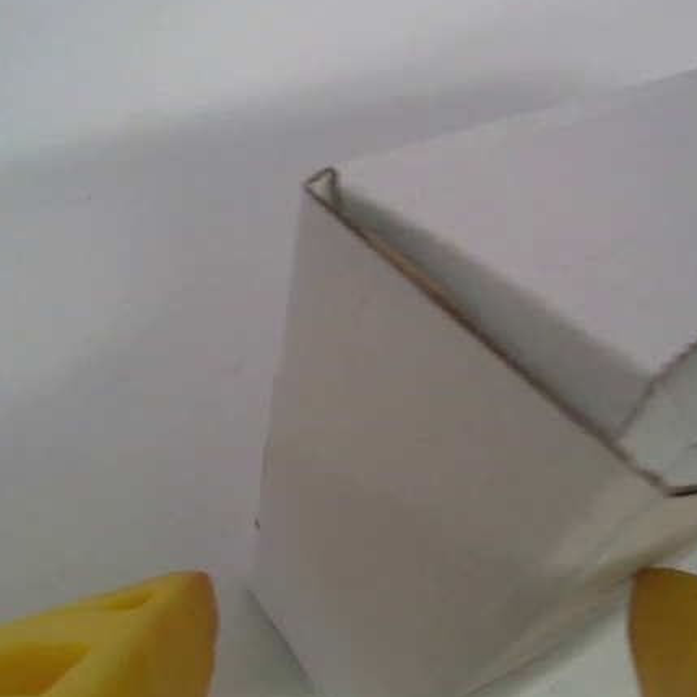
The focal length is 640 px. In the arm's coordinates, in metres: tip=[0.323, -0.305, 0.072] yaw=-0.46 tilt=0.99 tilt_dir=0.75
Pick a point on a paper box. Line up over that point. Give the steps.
Paper box: pixel (517, 343)
Going straight down, the gripper lands at: (298, 623)
Gap right in the image: about -0.018 m, ignoring height (the point only appears right of the landing spot because of the viewpoint)
Gap up in the image: about 0.014 m
Image right, in the arm's axes = (cos(yaw), sin(yaw)) = (cos(-0.46), sin(-0.46)) = (0.896, -0.444)
Image up, in the arm's axes = (-sin(yaw), cos(yaw)) = (0.444, 0.896)
Move = gap right * image right + gap up * image up = -0.018 * (0.896, -0.444) + 0.014 * (0.444, 0.896) = (-0.010, 0.021) m
Goal = tip + move = (0.323, -0.305) + (-0.010, 0.021) = (0.313, -0.284) m
Length of the move = sqrt((-0.010)^2 + 0.021^2) = 0.023 m
Lined up to begin with (within 0.02 m)? 0.023 >= 0.02, so no
